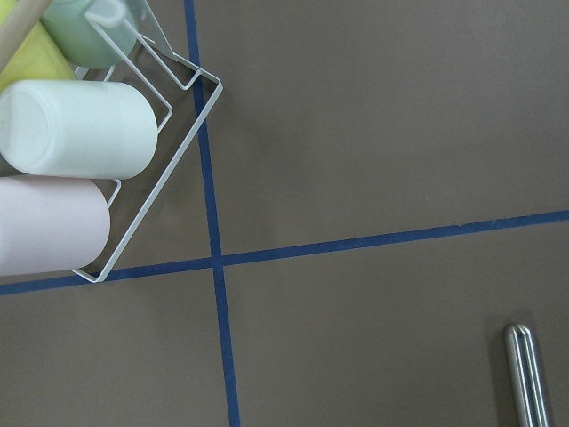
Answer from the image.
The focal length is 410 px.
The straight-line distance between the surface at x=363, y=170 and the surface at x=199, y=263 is 18.2 centimeters.
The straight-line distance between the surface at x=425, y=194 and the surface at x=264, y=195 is 15.5 centimeters.
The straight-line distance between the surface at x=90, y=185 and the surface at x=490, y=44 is 39.8 centimeters.
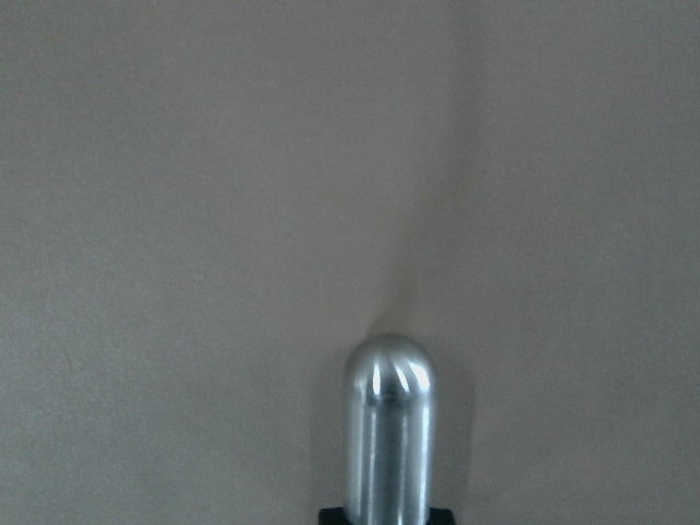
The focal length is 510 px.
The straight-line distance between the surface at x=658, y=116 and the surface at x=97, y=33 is 12.7 centimeters.
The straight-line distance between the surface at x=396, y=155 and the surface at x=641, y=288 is 7.4 centimeters.
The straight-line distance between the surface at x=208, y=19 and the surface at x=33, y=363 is 10.7 centimeters.
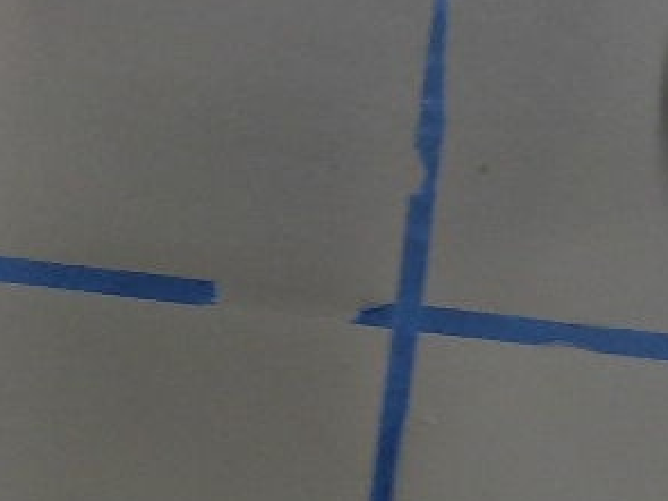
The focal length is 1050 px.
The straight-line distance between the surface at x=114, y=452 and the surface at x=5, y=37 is 16.5 centimeters.
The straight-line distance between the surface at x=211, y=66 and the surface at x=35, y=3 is 7.4 centimeters.
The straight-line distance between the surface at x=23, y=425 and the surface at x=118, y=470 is 4.1 centimeters.
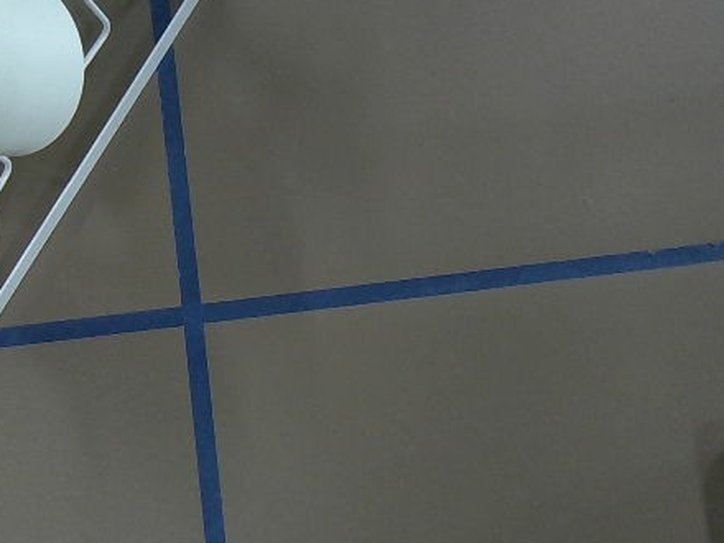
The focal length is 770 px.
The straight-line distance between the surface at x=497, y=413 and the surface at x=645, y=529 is 9.0 centimeters.
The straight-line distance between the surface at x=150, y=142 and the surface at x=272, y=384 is 13.9 centimeters.
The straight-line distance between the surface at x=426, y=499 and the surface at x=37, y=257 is 23.0 centimeters.
